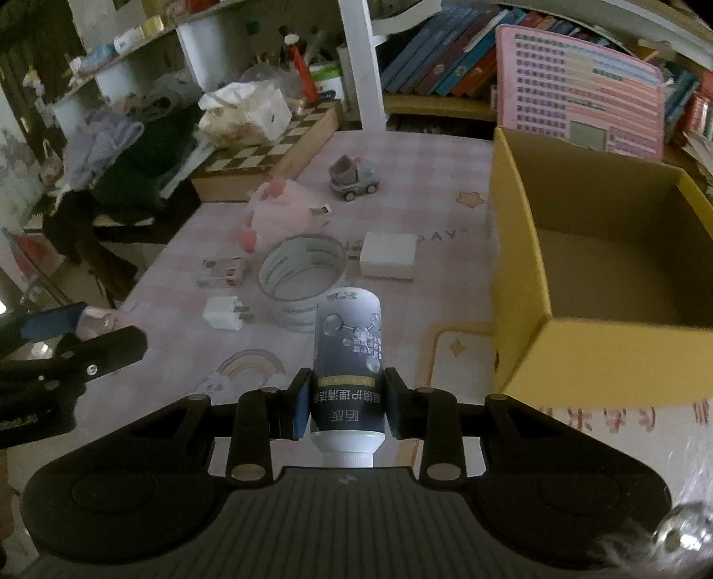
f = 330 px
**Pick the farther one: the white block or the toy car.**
The toy car is more distant.

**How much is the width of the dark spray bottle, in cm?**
It measures about 2.7 cm.

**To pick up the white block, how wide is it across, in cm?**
The white block: about 5.1 cm.

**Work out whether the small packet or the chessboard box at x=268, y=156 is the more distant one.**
The chessboard box lies farther out.

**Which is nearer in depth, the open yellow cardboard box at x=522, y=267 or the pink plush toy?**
The open yellow cardboard box, I think.

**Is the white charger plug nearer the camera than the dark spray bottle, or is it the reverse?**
Should be the dark spray bottle.

